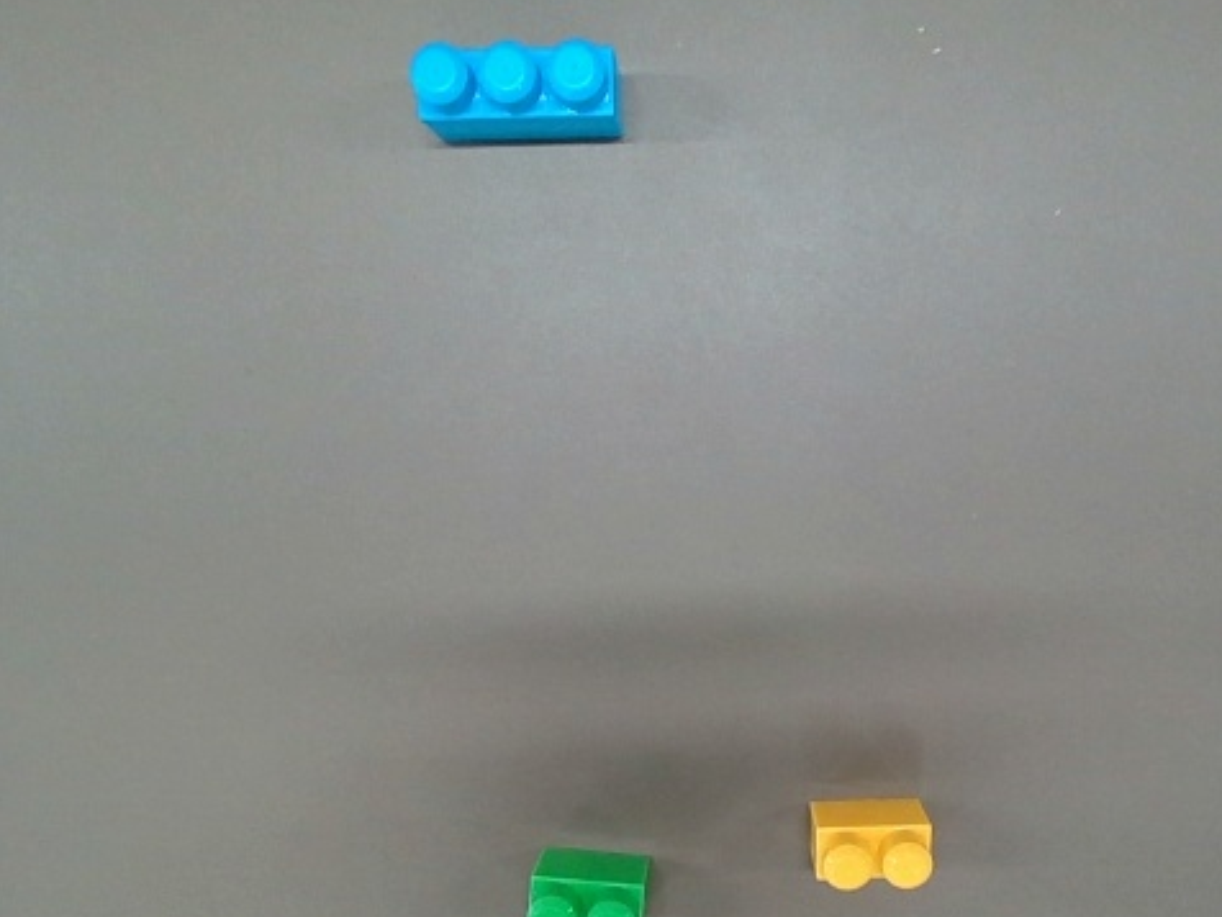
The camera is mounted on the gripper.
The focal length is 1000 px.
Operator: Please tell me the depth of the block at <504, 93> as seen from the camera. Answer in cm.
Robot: 45.7 cm.
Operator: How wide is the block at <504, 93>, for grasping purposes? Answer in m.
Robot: 0.047 m.
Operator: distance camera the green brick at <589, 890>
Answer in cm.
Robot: 53.7 cm.
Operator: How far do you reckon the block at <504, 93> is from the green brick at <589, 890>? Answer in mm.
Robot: 401 mm.
